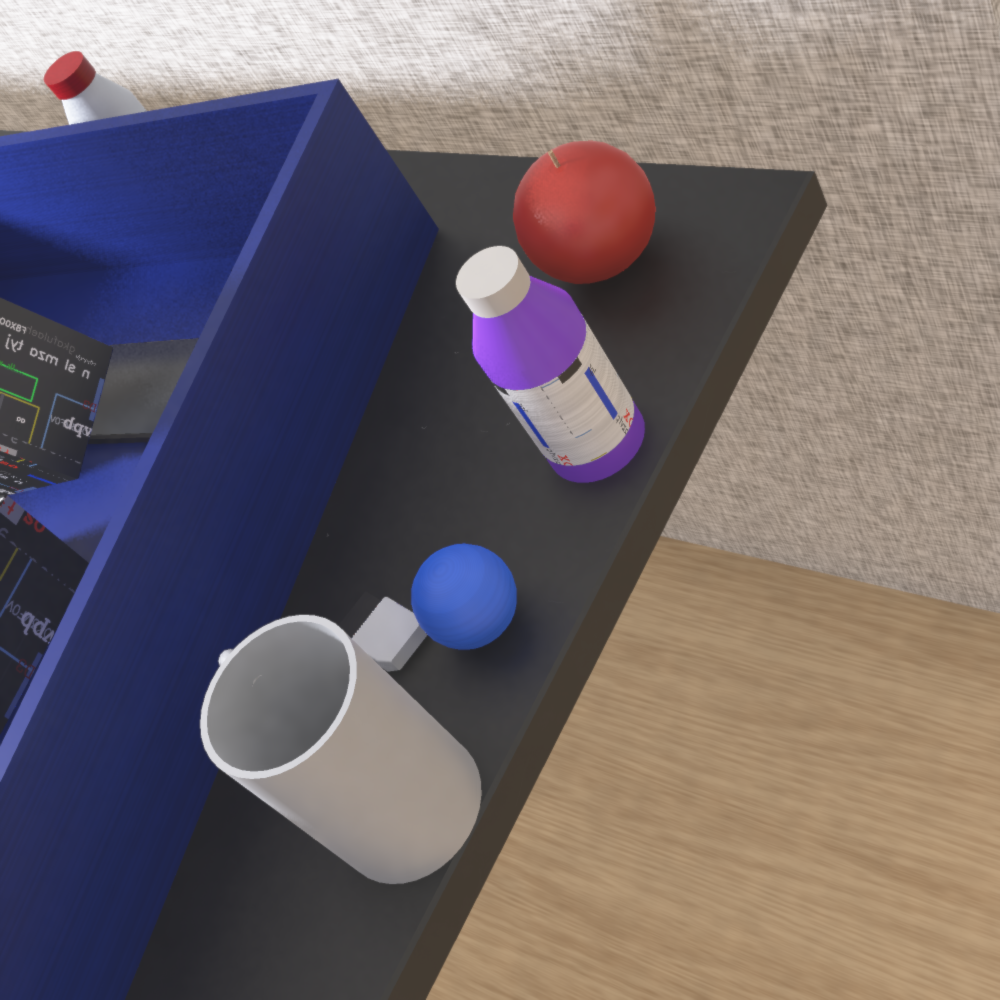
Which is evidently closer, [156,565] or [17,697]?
[156,565]

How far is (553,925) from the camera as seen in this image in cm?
159.2

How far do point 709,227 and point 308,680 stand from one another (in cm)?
33.3

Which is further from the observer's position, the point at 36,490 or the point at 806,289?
the point at 806,289

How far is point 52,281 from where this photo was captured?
1038 mm

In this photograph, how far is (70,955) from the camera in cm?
63.9

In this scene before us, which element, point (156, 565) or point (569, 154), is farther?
point (569, 154)

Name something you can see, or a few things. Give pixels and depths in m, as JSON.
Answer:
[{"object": "bottle", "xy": [549, 368], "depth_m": 0.657}, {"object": "plug", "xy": [383, 630], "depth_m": 0.708}]

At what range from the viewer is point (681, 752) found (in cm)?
164.3

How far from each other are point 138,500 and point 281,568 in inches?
4.27

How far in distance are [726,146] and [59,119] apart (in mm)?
847

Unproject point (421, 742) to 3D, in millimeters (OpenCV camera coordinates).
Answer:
(-32, 100, 604)

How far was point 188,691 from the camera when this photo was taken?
2.301 feet

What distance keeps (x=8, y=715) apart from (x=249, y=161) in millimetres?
345

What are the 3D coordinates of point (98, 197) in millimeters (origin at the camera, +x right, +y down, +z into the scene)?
(-257, -194, 944)

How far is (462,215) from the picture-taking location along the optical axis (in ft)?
2.895

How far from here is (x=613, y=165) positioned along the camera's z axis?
0.752m

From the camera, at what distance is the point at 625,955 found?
1538 millimetres
